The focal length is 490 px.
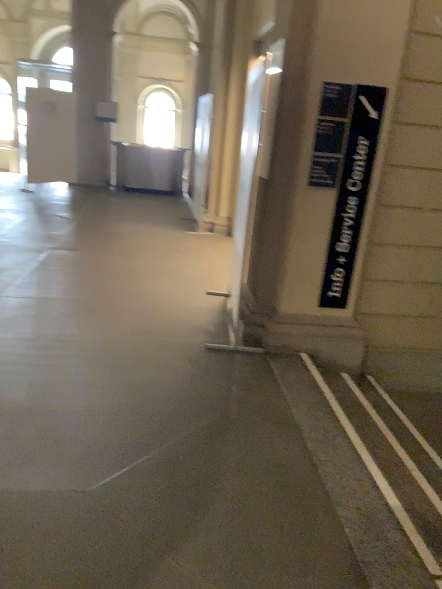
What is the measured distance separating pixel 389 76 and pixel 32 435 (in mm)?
2953

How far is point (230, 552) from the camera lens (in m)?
1.82

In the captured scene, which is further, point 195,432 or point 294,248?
point 294,248

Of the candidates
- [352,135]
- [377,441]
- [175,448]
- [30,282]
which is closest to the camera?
[175,448]

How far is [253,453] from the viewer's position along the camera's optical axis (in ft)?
7.89

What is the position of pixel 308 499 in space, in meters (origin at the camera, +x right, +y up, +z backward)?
(0.37, -0.89, -2.13)

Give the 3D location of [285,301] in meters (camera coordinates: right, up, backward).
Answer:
(0.46, -0.06, -3.59)

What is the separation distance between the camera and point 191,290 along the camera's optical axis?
15.5 feet

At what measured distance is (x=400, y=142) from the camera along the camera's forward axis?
3426 mm

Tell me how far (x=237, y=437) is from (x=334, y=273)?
1495mm

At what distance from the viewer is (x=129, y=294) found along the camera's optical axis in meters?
4.41

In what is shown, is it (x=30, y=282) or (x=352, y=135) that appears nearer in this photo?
(x=352, y=135)

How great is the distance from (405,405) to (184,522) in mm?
2494

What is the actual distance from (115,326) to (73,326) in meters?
0.30

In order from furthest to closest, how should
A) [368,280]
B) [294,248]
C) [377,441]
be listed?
[368,280], [294,248], [377,441]

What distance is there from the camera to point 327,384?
11.3 ft

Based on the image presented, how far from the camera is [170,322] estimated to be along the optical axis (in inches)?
154

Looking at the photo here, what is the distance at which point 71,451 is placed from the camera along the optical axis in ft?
7.55

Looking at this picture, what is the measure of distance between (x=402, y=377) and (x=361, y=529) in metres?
2.27

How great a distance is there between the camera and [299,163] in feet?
10.7

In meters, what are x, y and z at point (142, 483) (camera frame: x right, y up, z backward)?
(-0.34, -0.82, -2.13)

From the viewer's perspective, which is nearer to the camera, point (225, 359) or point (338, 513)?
point (338, 513)

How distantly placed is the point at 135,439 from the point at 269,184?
1998 millimetres
